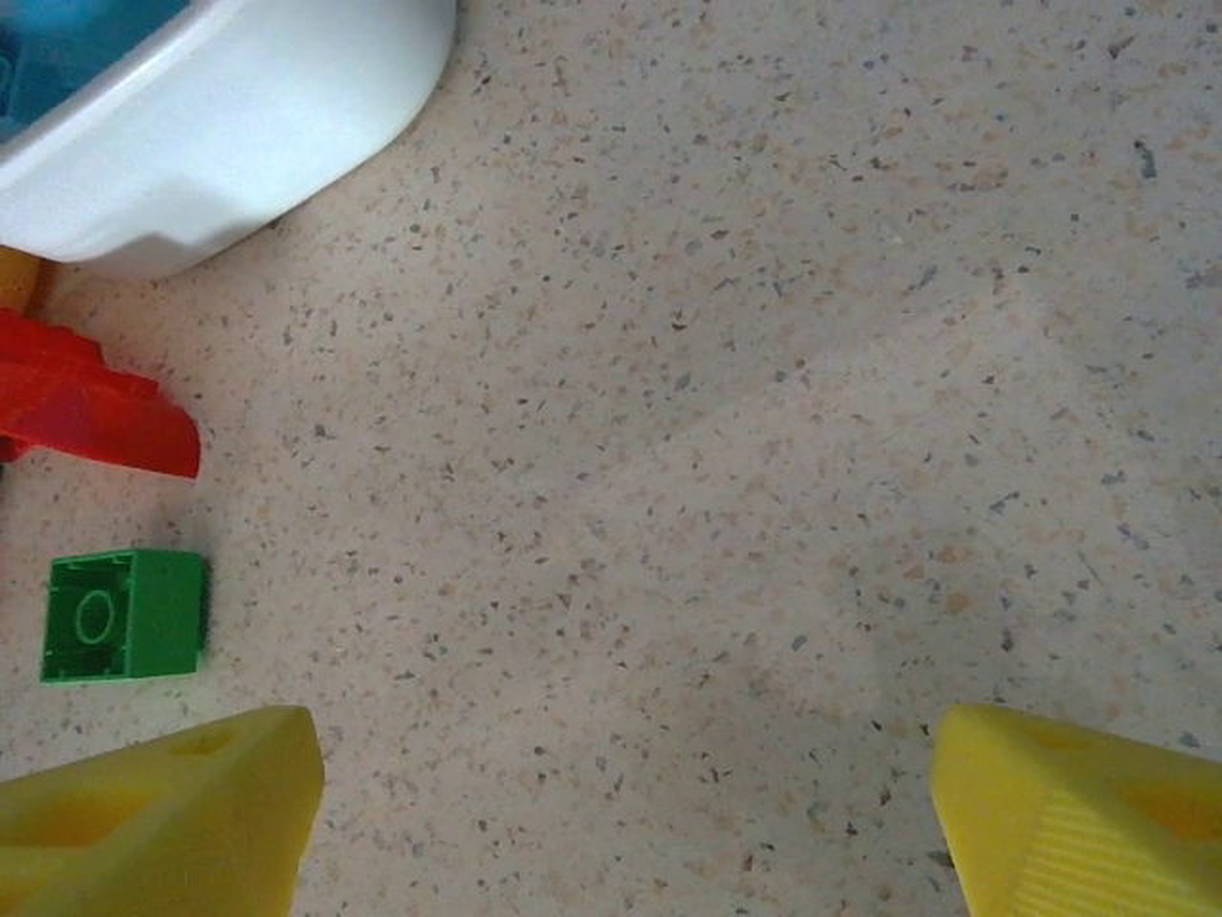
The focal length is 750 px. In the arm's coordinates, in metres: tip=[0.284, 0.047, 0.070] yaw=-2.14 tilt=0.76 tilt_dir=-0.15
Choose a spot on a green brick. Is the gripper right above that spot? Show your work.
Green brick: at (125, 610)
Where the gripper would land: (732, 702)
Gap right in the picture ≈ -0.148 m
Gap up in the picture ≈ 0.019 m
Picture right, in the arm's axes = (cos(yaw), sin(yaw)) = (cos(-2.14), sin(-2.14)) = (-0.539, -0.842)
Picture up, in the arm's axes = (-sin(yaw), cos(yaw)) = (0.842, -0.539)
Move = gap right × picture right + gap up × picture up = -0.148 × (-0.539, -0.842) + 0.019 × (0.842, -0.539) = (0.096, 0.114) m
New position = tip + move = (0.284, 0.047) + (0.096, 0.114) = (0.380, 0.161) m
Length of the move = √(0.096² + 0.114²) = 0.149 m
Lined up (within 0.02 m)? 0.149 ≥ 0.02, so no
